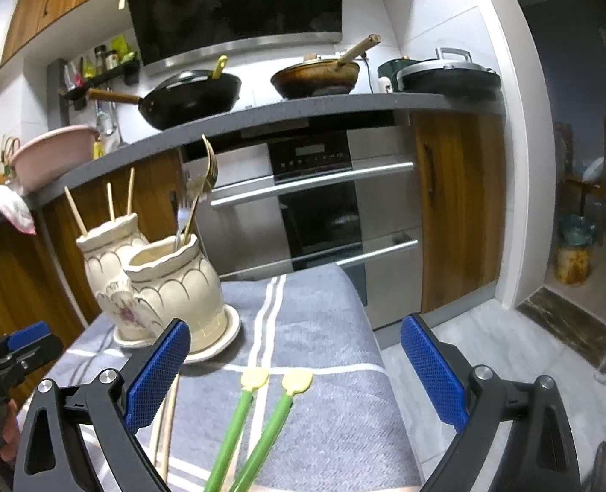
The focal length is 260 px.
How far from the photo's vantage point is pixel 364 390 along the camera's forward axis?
179 millimetres

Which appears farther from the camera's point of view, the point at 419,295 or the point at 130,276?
the point at 419,295

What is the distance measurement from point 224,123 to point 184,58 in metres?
0.727

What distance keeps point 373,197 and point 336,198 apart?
0.101 m

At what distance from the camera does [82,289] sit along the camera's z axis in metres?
0.556

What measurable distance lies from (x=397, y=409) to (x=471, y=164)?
2.624 feet

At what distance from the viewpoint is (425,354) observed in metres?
0.086

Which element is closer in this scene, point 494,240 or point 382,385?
point 382,385

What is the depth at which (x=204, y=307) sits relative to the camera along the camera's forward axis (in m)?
0.221

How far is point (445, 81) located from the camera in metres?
0.550

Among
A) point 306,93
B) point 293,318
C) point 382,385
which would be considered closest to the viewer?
point 382,385

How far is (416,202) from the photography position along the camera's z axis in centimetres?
68.6

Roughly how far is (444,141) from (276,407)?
0.768 m

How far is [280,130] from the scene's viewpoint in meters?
0.585

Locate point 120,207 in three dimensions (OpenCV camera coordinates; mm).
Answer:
(-443, -94, 523)

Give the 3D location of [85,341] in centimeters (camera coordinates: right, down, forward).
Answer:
(-33.4, 14.8, 28.1)

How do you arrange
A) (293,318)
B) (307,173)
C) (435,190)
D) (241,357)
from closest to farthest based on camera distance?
(241,357)
(293,318)
(307,173)
(435,190)

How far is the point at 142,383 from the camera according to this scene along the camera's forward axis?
6.4 cm

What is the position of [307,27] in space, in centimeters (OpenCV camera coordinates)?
(2.8, -96.4, 86.5)

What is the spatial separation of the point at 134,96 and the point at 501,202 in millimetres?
1257

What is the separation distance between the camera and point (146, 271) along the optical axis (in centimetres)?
19.0

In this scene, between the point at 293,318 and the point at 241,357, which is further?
the point at 293,318

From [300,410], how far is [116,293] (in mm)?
209
